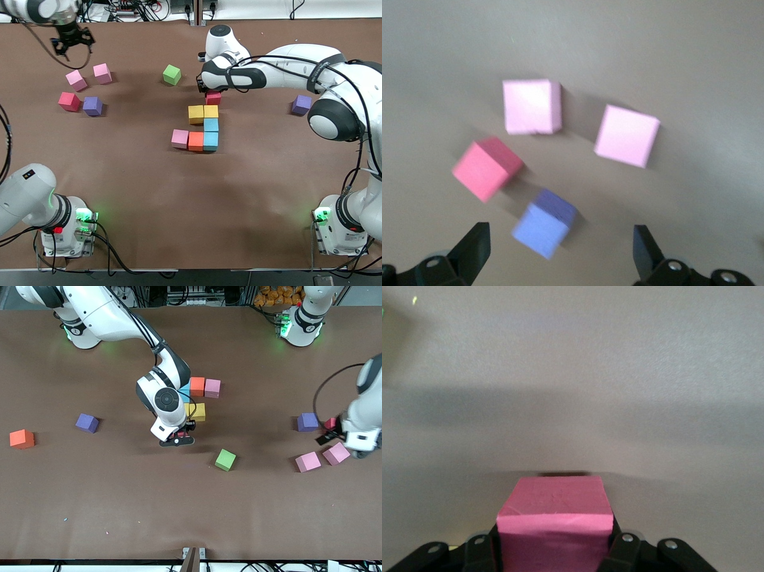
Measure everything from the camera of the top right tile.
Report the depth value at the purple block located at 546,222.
32.9 cm

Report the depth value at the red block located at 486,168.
32.9 cm

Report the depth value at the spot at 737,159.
33.1 cm

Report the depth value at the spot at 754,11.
29.8 cm

